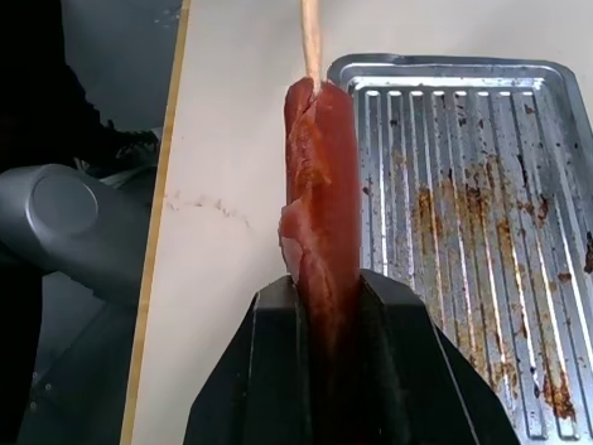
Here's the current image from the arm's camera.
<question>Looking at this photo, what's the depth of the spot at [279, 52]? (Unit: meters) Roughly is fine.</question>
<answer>0.31m</answer>
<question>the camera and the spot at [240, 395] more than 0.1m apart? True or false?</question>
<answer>False</answer>
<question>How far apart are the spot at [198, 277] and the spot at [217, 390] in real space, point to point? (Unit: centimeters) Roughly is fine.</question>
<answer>18cm</answer>
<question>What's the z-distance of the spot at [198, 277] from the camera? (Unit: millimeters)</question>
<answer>243mm</answer>
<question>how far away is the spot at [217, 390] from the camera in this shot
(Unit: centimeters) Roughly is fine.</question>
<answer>6cm</answer>
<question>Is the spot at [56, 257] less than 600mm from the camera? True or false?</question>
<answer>True</answer>
